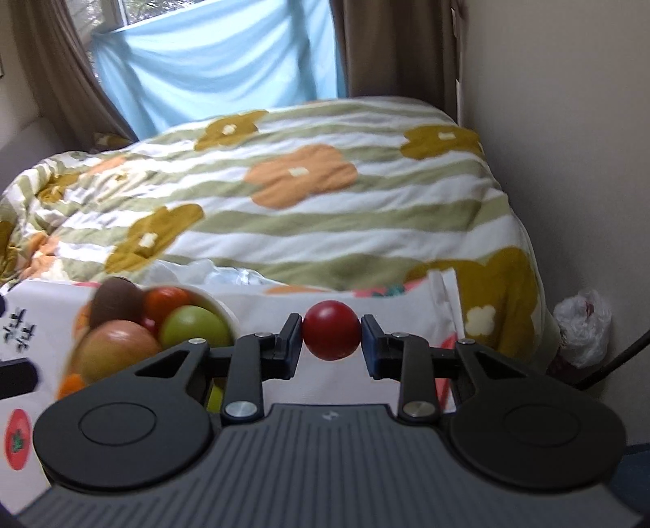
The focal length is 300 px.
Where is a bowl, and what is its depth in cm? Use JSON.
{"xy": [211, 305], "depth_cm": 22.0}
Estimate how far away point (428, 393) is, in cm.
6.4
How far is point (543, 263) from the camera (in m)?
0.67
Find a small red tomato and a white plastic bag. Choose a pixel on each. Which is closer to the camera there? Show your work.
Small red tomato: pixel (332, 335), depth: about 13.2 cm
White plastic bag: pixel (583, 325), depth: about 42.6 cm
Compare the depths: 13.2 < 42.6
Closer to the camera: small red tomato
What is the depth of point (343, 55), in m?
1.11
